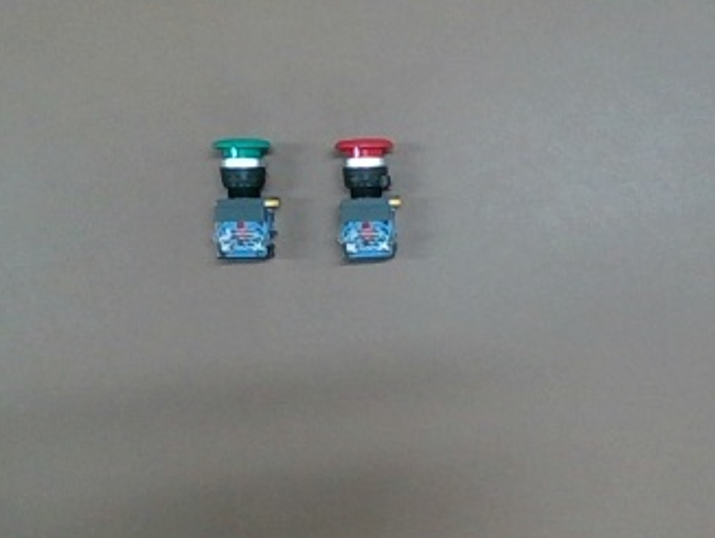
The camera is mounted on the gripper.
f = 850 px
Prompt: Let me know the depth of the spot at pixel [183, 9]. (in inches) A rough figure will do. Say it as you would aloud.
Response: twenty-three inches

Prompt: depth from camera for the spot at pixel [137, 159]
(in inches) A rough figure will do. Say it as you would aloud.
Response: twenty-four inches

Prompt: Does the spot at pixel [130, 339] fall at a range of less than 10 inches from the camera? Return a boolean.
Response: false

